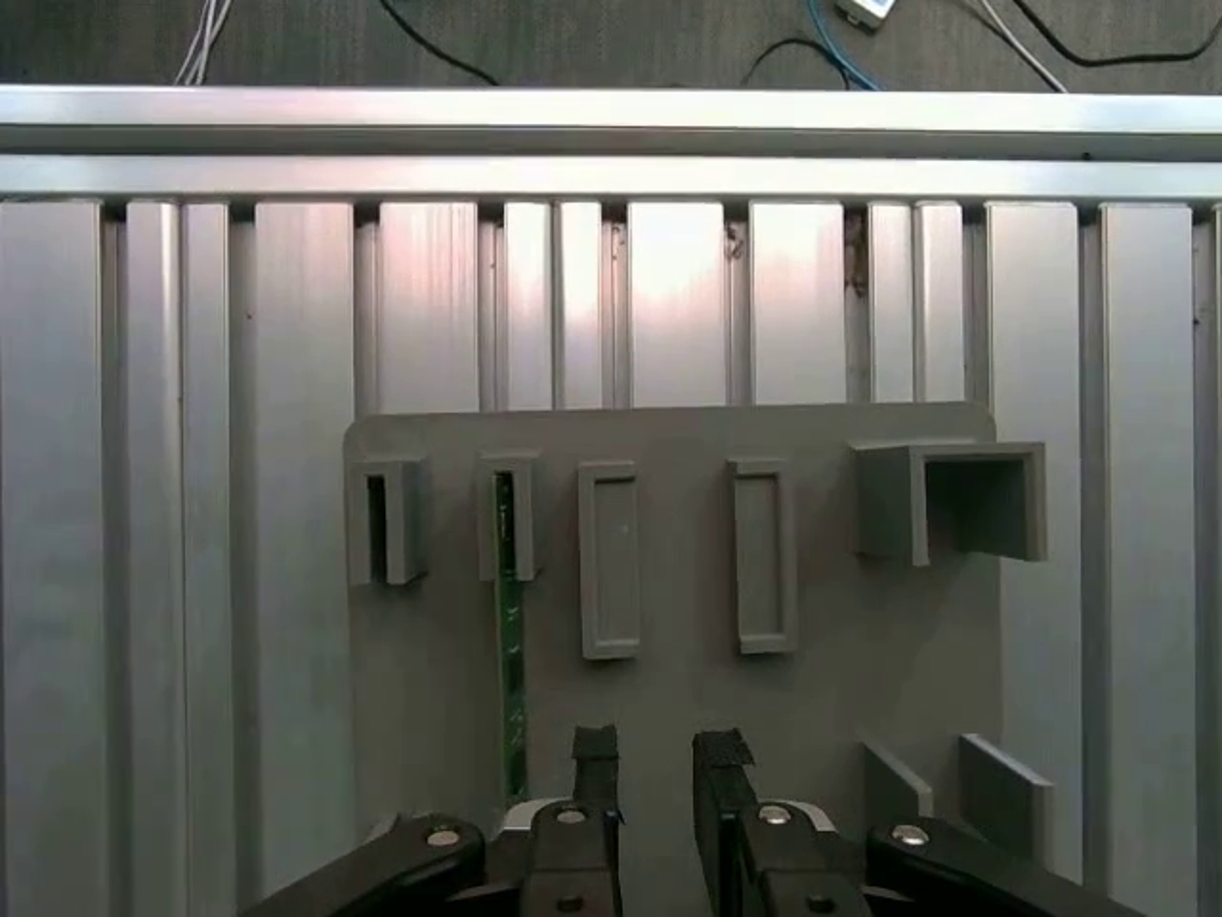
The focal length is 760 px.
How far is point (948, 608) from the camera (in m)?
0.240
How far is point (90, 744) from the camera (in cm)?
23.8
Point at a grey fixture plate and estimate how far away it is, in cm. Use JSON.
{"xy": [888, 658], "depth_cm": 23.9}
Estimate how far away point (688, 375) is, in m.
0.245
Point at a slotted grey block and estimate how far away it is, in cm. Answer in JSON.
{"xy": [940, 511], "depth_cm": 23.9}
